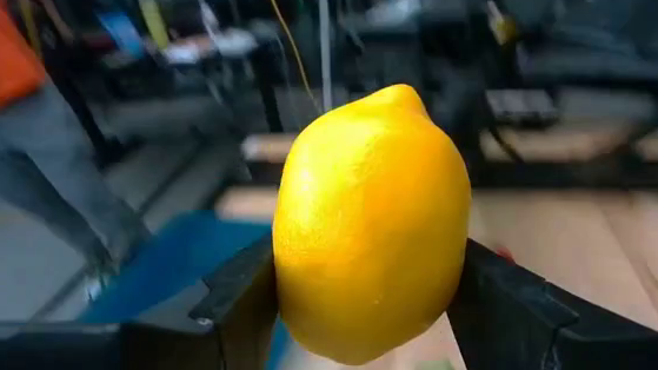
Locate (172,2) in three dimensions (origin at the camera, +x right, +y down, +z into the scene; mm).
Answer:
(-854, -992, 2056)

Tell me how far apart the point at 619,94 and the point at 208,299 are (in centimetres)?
80.6

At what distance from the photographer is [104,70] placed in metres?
2.006

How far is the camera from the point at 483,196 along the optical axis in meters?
0.514

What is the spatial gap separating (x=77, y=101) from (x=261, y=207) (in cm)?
242.9

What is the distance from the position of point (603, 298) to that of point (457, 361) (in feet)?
0.519

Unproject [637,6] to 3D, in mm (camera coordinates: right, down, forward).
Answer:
(645, -373, 781)

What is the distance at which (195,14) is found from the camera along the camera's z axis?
1.996 m

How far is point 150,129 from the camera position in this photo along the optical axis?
3.179 m

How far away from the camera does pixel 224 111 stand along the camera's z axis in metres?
3.182

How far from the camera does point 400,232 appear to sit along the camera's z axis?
0.078 meters

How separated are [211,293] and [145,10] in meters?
2.423

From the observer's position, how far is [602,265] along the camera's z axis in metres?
0.391

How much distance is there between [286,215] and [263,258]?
0.011 metres

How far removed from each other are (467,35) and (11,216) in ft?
9.714

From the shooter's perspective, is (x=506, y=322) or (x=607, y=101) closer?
(x=506, y=322)

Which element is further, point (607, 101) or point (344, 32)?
point (344, 32)

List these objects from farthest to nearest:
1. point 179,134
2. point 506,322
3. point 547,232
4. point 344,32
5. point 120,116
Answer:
point 120,116
point 179,134
point 344,32
point 547,232
point 506,322

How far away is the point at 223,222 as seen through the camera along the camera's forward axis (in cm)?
46.6

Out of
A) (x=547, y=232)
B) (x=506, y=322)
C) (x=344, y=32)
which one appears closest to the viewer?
(x=506, y=322)

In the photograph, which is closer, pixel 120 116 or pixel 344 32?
pixel 344 32

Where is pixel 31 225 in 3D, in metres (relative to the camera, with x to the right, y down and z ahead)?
(-1.763, 0.241, 2.242)

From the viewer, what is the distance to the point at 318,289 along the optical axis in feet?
0.268
